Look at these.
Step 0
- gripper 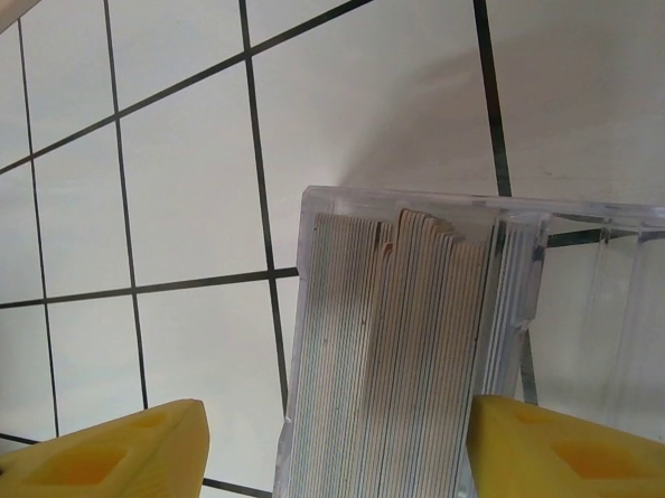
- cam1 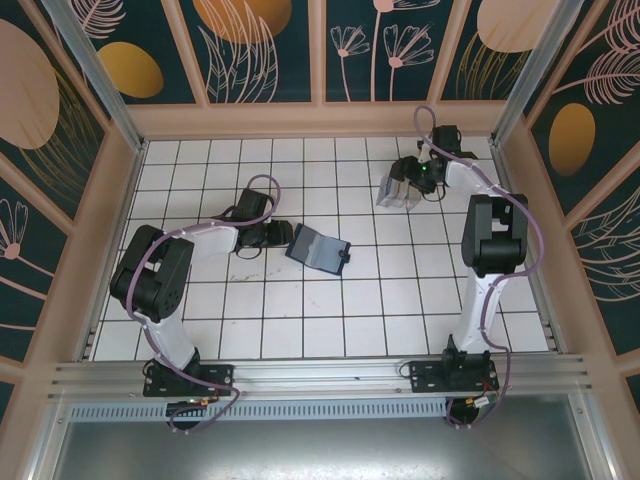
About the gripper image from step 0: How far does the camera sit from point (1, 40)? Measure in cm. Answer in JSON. {"result_cm": 32}
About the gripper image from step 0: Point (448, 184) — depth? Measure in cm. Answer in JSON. {"result_cm": 15}
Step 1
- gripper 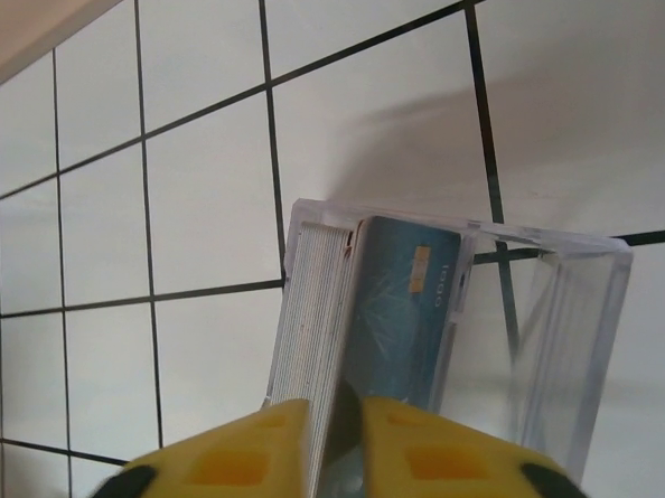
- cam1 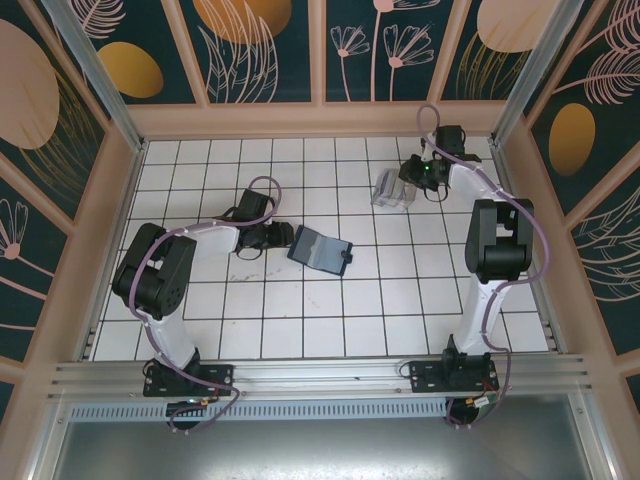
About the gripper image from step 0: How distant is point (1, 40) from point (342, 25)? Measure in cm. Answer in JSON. {"result_cm": 29}
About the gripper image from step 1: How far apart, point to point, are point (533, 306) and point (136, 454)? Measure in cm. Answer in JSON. {"result_cm": 24}
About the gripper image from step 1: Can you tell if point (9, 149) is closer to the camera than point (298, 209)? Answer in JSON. {"result": false}
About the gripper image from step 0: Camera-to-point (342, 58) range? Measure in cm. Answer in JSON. {"result_cm": 17}
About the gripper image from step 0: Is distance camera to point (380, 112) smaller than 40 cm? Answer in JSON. {"result": true}
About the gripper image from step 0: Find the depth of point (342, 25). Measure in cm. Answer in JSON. {"result_cm": 17}
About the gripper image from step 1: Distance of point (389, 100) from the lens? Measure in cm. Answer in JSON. {"result_cm": 19}
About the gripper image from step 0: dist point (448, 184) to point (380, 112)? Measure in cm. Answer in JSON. {"result_cm": 4}
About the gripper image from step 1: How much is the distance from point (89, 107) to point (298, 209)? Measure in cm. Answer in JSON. {"result_cm": 20}
